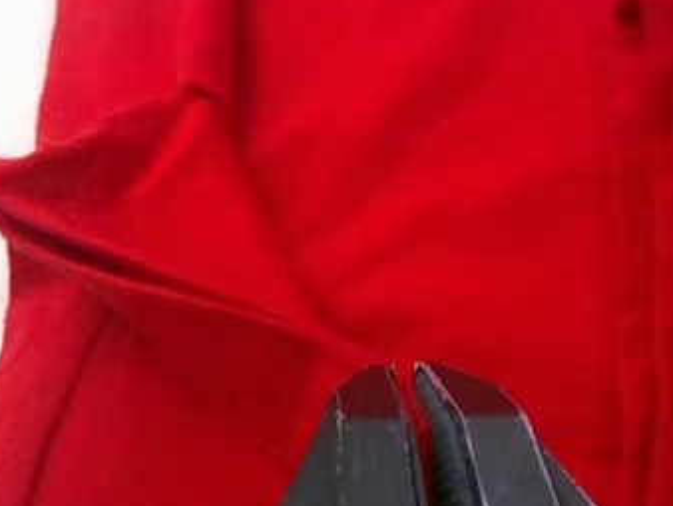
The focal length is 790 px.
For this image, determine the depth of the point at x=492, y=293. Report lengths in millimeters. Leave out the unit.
126

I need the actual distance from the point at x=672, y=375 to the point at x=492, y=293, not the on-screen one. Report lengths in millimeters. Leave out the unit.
29

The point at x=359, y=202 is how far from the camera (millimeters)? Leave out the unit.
147

